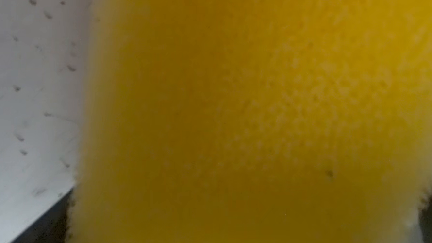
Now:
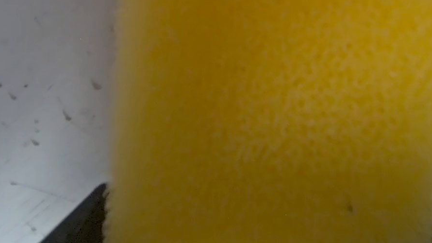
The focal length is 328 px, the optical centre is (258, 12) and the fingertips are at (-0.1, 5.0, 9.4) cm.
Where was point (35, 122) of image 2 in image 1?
[72, 44]
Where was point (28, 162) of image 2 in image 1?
[64, 90]
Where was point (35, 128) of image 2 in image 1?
[72, 52]
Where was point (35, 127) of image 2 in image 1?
[72, 51]
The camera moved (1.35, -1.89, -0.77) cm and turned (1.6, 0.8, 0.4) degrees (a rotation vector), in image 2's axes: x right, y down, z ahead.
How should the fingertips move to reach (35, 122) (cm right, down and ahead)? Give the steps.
Match in image 1: (72, 44)
Lens distortion: small
With the camera's turn undone = (72, 44) rotated by (-1.6, -0.8, -0.4) degrees = (66, 55)
Shift in y = 55 - 122 = -67 px
Pixels from centre = 55 - 12 = 43 px
Depth = (focal length * move down - pixels from centre * move ahead) / shift = (328 * (-1.89) - 43 * (-0.77)) / (-67) = (-619.92 - (-33.11)) / (-67) = -586.81 / (-67) = 8.8 cm
Right of the camera = (x - centre x) * depth / focal length = (35 - 258) * 8.8 / 328 = -6.0 cm
Down from the camera = (y - centre y) * depth / focal length = (122 - 12) * 8.8 / 328 = 3.0 cm
Offset = (right, down, depth) - fingertips = (-6.0, 3.0, 8.8) - (-0.1, 5.0, 9.4) = (-5.9, -2.0, -0.6) cm
If I closed now, would that point be between the fingertips? no
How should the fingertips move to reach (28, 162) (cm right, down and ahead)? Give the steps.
Match in image 1: (64, 90)
Lens distortion: small
With the camera's turn undone = (64, 90) rotated by (-1.6, -0.8, -0.4) degrees = (57, 102)
Shift in y = 102 - 162 = -60 px
Pixels from centre = 102 - 12 = 90 px
Depth = (focal length * move down - pixels from centre * move ahead) / shift = (328 * (-1.89) - 90 * (-0.77)) / (-60) = (-619.92 - (-69.3)) / (-60) = -550.62 / (-60) = 9.2 cm
Right of the camera ≈ -6.4 cm
Down from the camera ≈ 3.9 cm
Offset = (right, down, depth) - fingertips = (-6.4, 3.9, 9.2) - (-0.1, 5.0, 9.4) = (-6.3, -1.1, -0.2) cm
If I closed now, would that point be between the fingertips? no
